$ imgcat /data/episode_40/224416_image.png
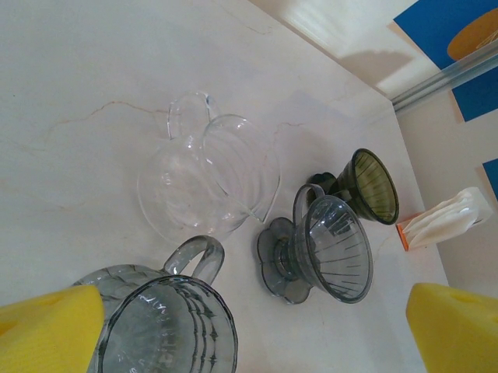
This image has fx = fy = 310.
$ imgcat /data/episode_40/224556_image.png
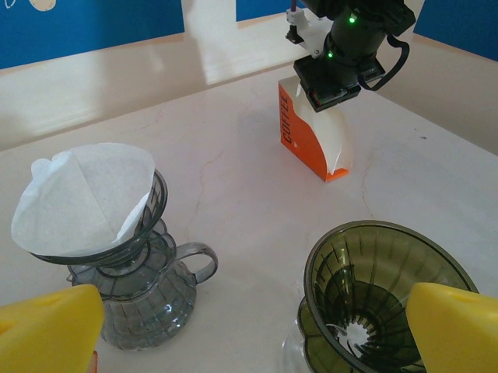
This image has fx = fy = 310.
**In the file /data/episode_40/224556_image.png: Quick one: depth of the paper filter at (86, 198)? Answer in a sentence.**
From the look of it, the paper filter at (86, 198) is 254 mm from the camera.

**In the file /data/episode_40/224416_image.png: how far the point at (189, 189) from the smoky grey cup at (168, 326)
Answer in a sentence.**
The segment joining the point at (189, 189) and the smoky grey cup at (168, 326) has a length of 124 mm.

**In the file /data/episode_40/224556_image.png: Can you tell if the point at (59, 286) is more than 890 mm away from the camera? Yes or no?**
No

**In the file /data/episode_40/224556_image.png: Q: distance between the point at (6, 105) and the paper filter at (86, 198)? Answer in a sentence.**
A string stretched from the point at (6, 105) to the paper filter at (86, 198) would measure 412 mm.

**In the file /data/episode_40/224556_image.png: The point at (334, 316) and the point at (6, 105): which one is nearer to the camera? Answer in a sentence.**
Of the point at (6, 105) and the point at (334, 316), the one nearer the lens is the point at (334, 316).

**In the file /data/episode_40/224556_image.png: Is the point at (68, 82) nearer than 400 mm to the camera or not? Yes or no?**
No

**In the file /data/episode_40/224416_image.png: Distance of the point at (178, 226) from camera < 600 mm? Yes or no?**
Yes

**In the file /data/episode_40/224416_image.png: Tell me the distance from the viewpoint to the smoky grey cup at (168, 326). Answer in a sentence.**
Looking through the camera, the smoky grey cup at (168, 326) is about 235 mm away.

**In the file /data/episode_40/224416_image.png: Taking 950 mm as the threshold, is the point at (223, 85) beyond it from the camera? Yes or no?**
No

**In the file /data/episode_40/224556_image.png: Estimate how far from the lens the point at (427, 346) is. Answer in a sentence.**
In camera coordinates, the point at (427, 346) has a depth of 84 mm.

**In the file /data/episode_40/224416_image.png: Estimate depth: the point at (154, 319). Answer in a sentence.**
From where the picture was taken, the point at (154, 319) is about 236 mm away.

